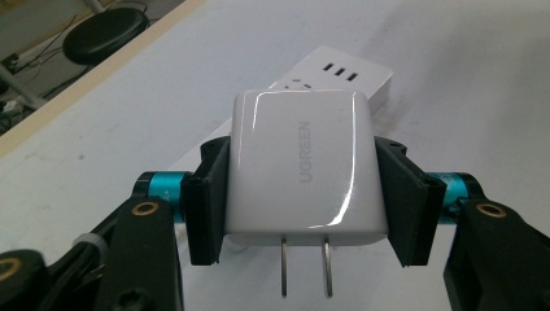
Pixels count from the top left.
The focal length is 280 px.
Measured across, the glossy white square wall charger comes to 5.0 cm.
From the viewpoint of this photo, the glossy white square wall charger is 9.1 cm away.
